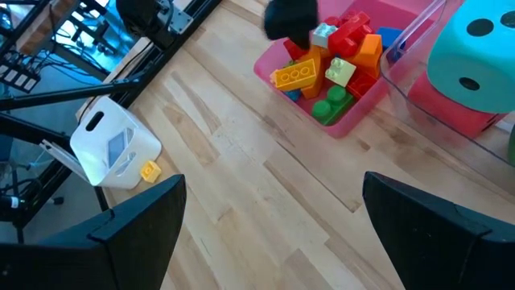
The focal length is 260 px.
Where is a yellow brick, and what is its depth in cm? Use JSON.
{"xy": [149, 170], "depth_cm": 53.3}
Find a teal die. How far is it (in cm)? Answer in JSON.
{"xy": [475, 55], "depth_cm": 20.6}
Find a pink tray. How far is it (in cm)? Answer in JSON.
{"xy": [264, 66], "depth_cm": 45.0}
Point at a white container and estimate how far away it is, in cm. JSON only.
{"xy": [113, 149], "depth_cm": 58.8}
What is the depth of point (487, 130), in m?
0.317
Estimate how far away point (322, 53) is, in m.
0.434
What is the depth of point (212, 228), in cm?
44.5
